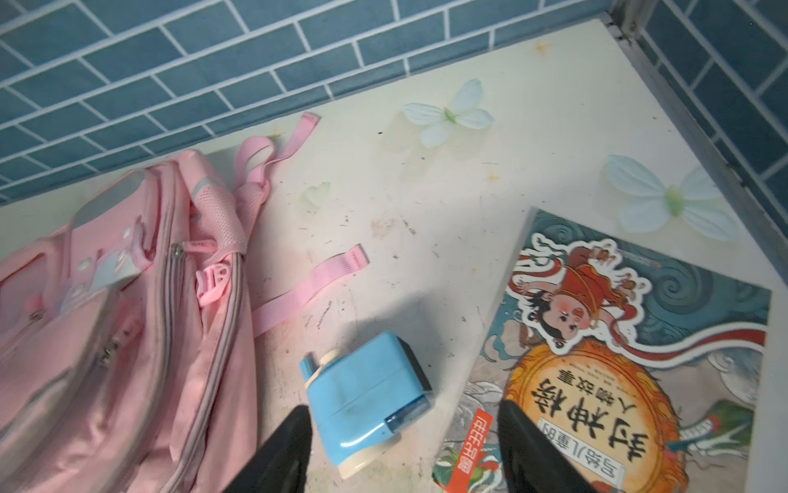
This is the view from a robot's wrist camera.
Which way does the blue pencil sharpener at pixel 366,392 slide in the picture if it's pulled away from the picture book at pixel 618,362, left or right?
left

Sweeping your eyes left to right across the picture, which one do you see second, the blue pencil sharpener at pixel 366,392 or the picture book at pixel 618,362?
the picture book

